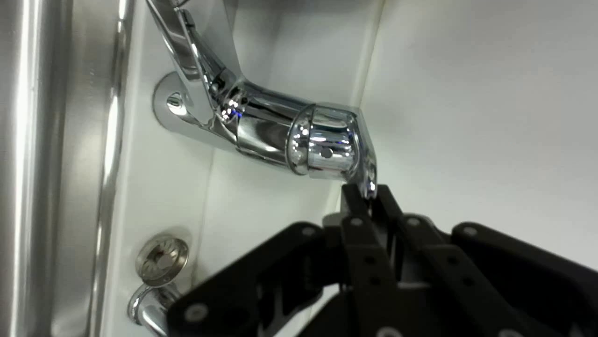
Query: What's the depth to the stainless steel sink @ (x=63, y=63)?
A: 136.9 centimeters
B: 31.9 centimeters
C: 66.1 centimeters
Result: B
